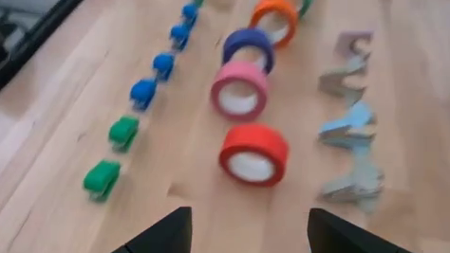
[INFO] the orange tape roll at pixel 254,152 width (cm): 5.6
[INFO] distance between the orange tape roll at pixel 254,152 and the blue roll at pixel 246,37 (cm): 15.4
